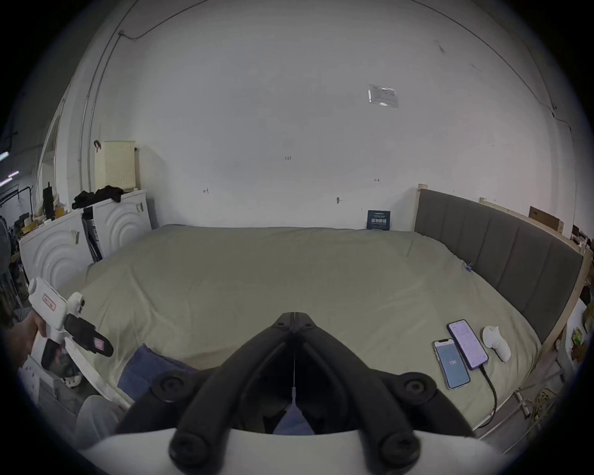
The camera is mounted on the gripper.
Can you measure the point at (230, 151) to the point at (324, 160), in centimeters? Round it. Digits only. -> 66
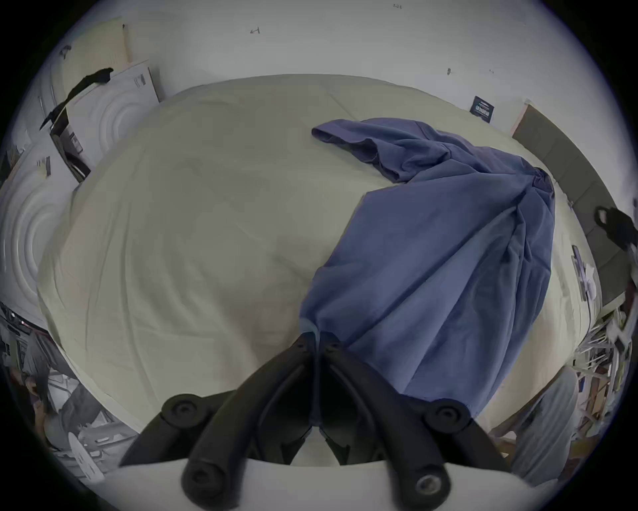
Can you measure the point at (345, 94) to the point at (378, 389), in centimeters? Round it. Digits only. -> 48
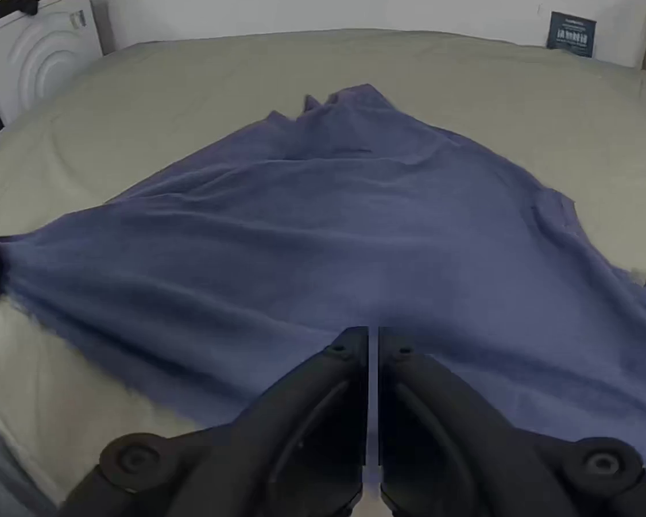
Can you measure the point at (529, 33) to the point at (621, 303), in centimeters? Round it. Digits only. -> 103
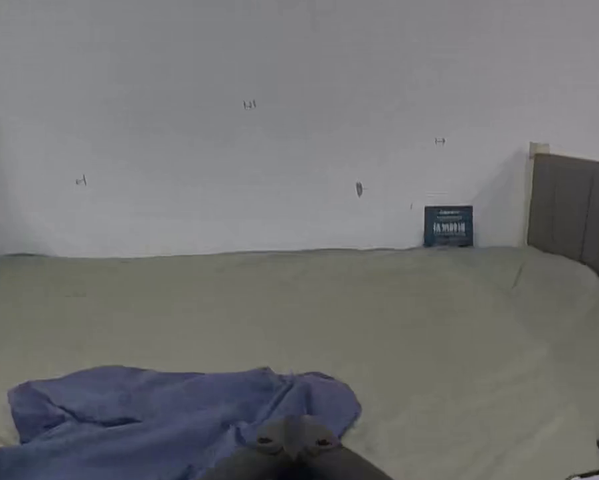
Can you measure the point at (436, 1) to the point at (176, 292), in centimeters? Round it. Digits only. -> 119
